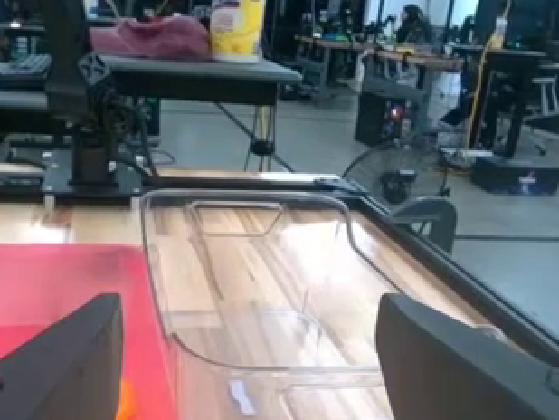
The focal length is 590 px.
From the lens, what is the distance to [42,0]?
0.608 m

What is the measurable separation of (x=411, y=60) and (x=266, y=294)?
4386mm

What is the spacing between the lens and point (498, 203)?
395.5 cm

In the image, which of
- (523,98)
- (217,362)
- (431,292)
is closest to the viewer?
(217,362)

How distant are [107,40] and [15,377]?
1089 mm

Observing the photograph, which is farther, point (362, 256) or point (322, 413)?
point (362, 256)

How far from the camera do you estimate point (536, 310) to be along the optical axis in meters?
2.526

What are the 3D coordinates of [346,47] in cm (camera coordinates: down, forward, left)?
(-137.7, 511.8, -54.9)

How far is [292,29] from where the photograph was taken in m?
5.308

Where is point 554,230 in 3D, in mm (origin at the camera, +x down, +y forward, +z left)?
(121, 3562, -1548)

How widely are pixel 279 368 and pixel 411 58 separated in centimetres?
450.6

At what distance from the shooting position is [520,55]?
4149 millimetres

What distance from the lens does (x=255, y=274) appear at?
0.593m

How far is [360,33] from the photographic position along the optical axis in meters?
5.251

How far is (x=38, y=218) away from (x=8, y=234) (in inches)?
2.33

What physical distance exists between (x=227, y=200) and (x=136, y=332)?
0.373 metres

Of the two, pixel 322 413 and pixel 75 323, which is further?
pixel 322 413

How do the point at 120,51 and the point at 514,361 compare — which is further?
the point at 120,51

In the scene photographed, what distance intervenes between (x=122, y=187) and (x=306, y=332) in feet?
1.154

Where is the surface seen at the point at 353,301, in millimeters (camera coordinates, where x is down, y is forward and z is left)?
(87, 567, -68)

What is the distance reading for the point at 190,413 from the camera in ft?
1.243

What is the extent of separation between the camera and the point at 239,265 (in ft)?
1.991

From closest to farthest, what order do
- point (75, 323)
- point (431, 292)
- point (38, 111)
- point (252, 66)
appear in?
point (75, 323) < point (431, 292) < point (38, 111) < point (252, 66)
